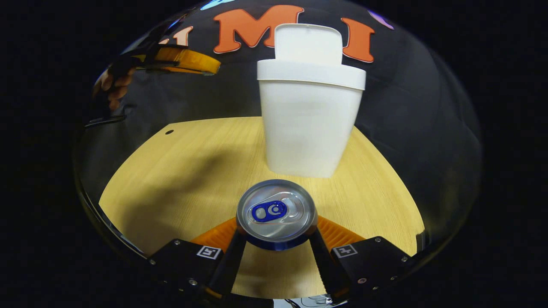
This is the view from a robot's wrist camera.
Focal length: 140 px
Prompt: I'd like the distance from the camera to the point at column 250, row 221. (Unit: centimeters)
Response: Depth: 9.7 cm.

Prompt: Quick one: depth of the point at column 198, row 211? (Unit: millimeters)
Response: It's roughly 236 mm from the lens.

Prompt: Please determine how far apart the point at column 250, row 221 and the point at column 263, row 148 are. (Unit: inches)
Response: They're about 13.5 in apart.

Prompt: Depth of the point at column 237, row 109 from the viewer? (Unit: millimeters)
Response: Looks like 594 mm.

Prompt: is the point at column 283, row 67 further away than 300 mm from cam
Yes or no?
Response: No

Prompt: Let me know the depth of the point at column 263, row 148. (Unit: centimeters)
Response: I'd estimate 42.6 cm.

